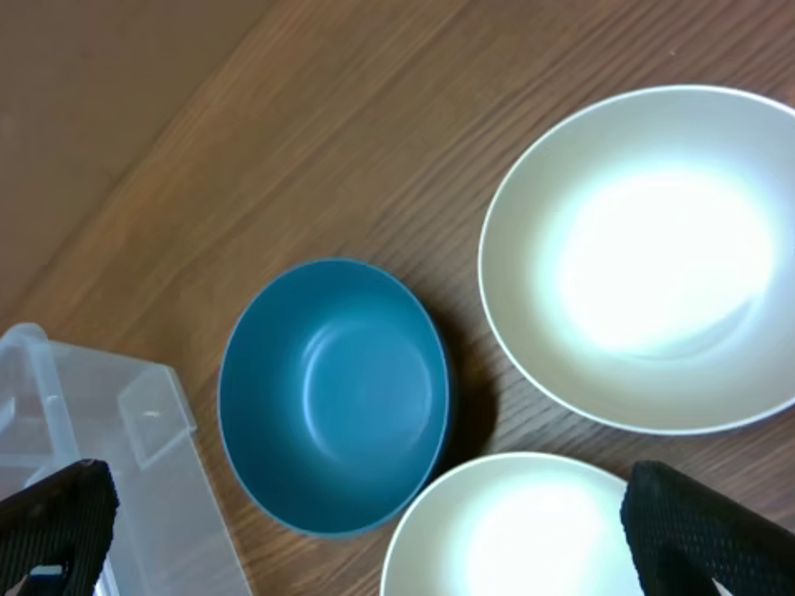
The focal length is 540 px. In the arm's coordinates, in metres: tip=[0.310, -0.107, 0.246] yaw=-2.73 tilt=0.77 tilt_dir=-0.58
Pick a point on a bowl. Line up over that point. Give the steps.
Bowl: pixel (684, 240)
Spot straight below the gripper: (565, 431)
Gap right in the image ≈ 0.070 m
Gap up in the image ≈ 0.105 m
Image right, in the arm's axes = (cos(yaw), sin(yaw)) = (cos(-2.73), sin(-2.73)) = (-0.916, -0.400)
Image up, in the arm's axes = (-sin(yaw), cos(yaw)) = (0.400, -0.916)
Move = gap right × image right + gap up × image up = 0.070 × (-0.916, -0.400) + 0.105 × (0.400, -0.916) = (-0.022, -0.124) m
Target = tip + move = (0.310, -0.107) + (-0.022, -0.124) = (0.288, -0.231) m
Distance to move = √((-0.022)² + (-0.124)²) = 0.126 m
Lined up already (within 0.02 m)? 0.126 ≥ 0.02, so no
